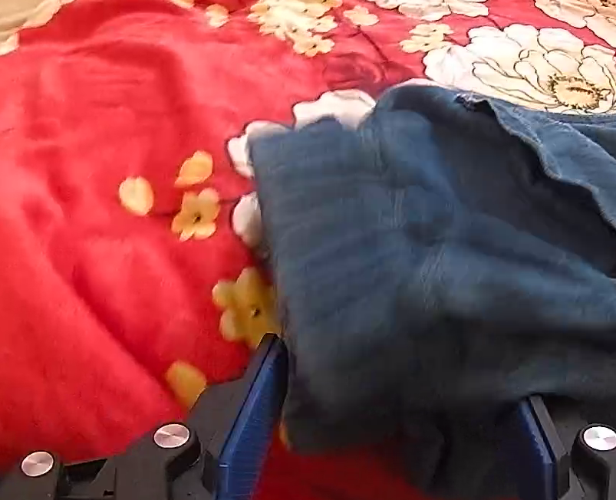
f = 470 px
(1) Tell me how far into the scene pixel column 110, row 483 sits, measured from the camera. Give it in millimetres. No need to be exact.
Solution: roughly 73 mm
(2) What's the distance from my viewpoint to pixel column 394, row 280? Give it in millimetres. No need to be exact.
Solution: roughly 133 mm
(3) How far does pixel column 463, row 189 lie from the point of view of this shot? Give it in millimetres. No need to be exact.
Solution: roughly 147 mm
(4) Could you work out the distance between pixel column 394, row 280 and pixel column 463, row 189? Give it in millimetres. No need to be exact.
Solution: roughly 40 mm
(5) Would you say pixel column 578, row 291 lies more than 63 mm from where the camera is? Write 1 for yes and 0 for no.
Solution: 1
(6) Estimate the true distance between pixel column 542, row 191 and pixel column 484, row 170. Give it in millimetres. No need to be exact.
Solution: roughly 21 mm
(7) How far does the camera sit from pixel column 484, row 170? Give it in millimetres. No need to be exact.
Solution: roughly 147 mm
(8) How far away from the viewer does pixel column 542, row 191 sit? Give it in millimetres. No need to be exact.
Solution: roughly 137 mm
